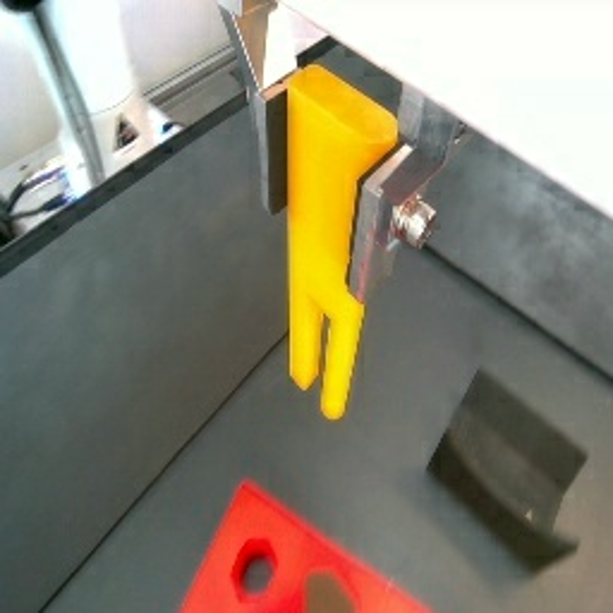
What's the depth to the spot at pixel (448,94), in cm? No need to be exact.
7

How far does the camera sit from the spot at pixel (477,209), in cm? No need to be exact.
53

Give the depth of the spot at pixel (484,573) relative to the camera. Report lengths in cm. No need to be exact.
36

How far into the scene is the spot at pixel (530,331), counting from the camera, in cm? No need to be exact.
50

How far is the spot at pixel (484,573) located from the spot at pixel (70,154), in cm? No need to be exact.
63

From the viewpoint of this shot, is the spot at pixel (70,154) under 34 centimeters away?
no

